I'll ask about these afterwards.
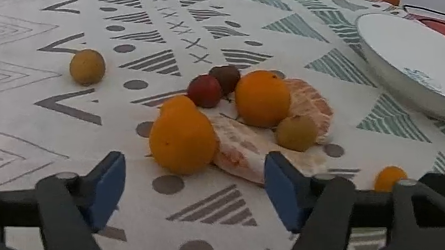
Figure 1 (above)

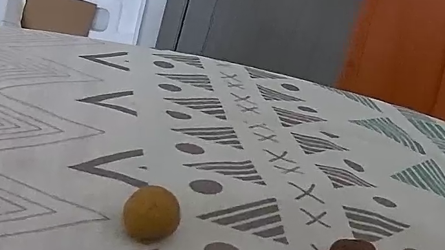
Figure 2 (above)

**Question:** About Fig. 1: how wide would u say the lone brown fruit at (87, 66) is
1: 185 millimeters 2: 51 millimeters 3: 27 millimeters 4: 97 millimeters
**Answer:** 3: 27 millimeters

